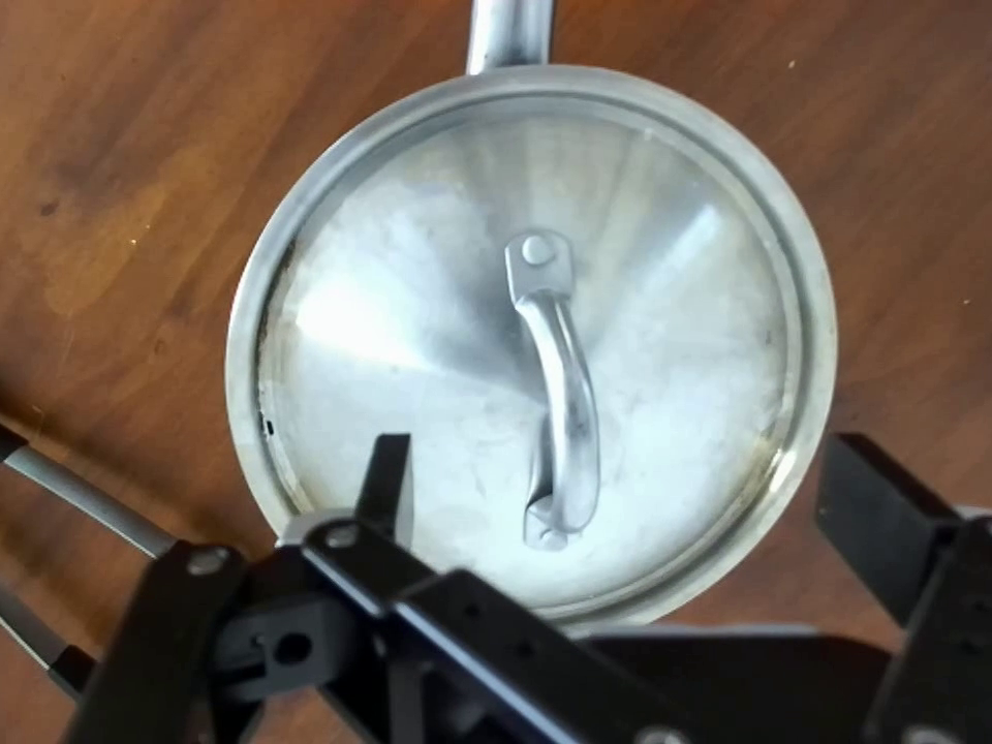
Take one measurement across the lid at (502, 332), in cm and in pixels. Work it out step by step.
True size ≈ 18.5 cm
Opposite edges: (292, 189), (776, 519)
Size in the image = √((776 − 292)² + (519 − 189)²) = 586 px
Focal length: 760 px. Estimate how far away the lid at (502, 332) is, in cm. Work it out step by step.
Depth = focal length × true size / size in the image = 760 × 18.5 / 586 = 24.0 cm
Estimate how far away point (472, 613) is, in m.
0.09
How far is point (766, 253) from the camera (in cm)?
22.8
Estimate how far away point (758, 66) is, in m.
0.29
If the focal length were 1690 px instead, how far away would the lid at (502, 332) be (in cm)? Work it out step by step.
Depth = focal length × true size / size in the image = 1690 × 18.5 / 586 = 53.4 cm
